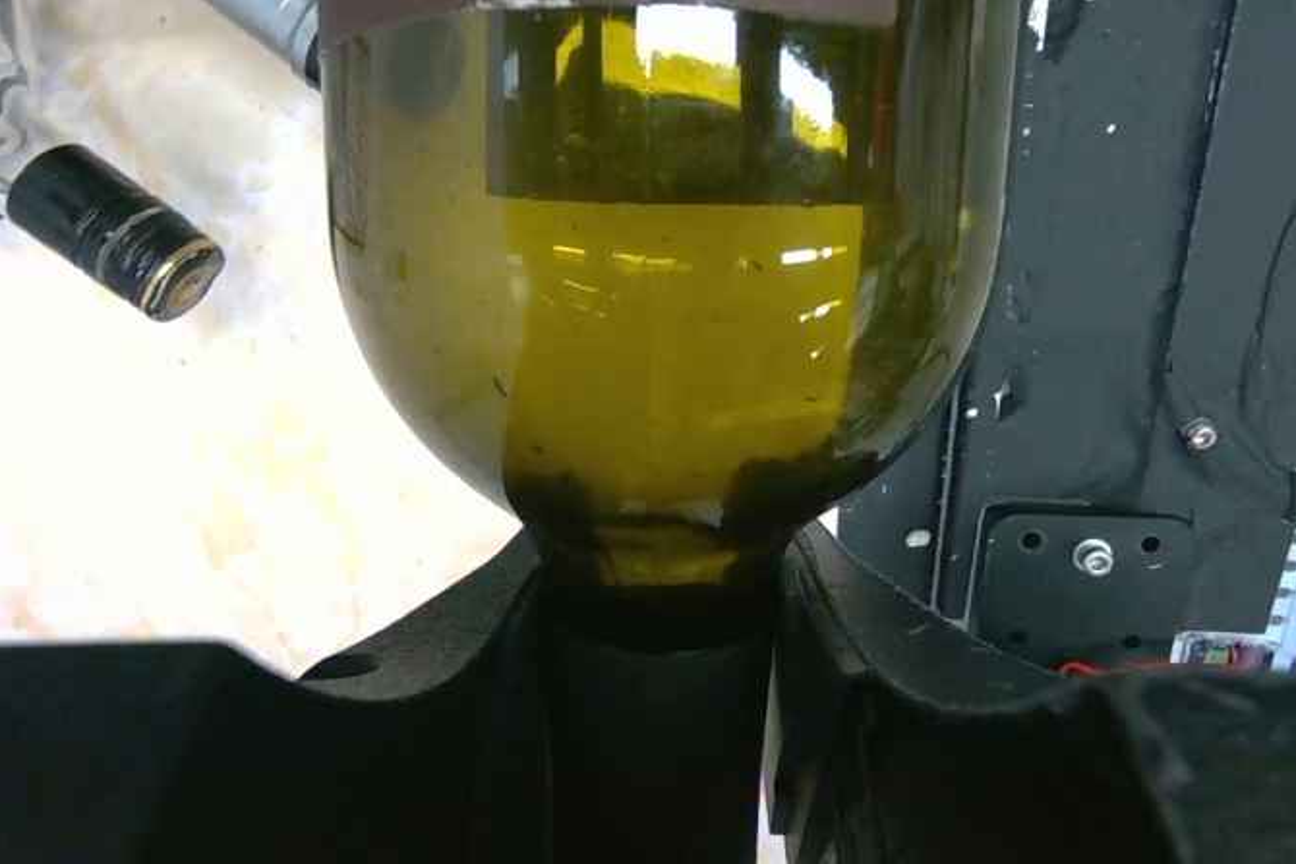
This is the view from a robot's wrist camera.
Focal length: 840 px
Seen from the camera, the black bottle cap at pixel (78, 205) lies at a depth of 9 in.
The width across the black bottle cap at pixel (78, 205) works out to 1 in.
